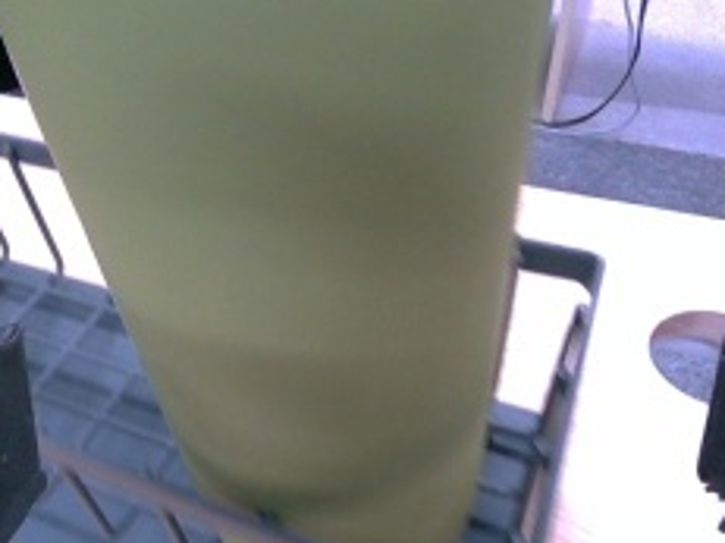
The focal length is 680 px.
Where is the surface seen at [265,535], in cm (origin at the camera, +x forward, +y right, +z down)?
(11.8, -1.7, 4.7)

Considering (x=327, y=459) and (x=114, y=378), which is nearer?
(x=327, y=459)

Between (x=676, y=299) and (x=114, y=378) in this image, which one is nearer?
(x=114, y=378)

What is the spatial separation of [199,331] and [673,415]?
8.14 inches

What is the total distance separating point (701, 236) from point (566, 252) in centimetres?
19.0

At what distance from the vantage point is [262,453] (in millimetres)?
117

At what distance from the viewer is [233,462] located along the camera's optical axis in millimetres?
122

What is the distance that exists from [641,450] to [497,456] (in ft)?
0.24

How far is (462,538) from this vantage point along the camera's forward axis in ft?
0.60

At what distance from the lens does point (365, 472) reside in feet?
0.39

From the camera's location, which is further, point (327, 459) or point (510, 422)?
point (510, 422)

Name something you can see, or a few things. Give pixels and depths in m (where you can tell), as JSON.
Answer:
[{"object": "basket", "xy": [563, 262], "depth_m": 0.163}, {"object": "bottle", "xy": [306, 243]}]

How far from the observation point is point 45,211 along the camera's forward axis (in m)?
0.36

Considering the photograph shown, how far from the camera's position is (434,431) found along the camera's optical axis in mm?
121

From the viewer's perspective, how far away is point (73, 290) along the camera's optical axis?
0.794ft

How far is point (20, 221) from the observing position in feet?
1.15

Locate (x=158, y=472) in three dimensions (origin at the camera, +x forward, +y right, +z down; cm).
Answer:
(18.9, -5.9, 5.8)

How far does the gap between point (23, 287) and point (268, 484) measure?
167mm
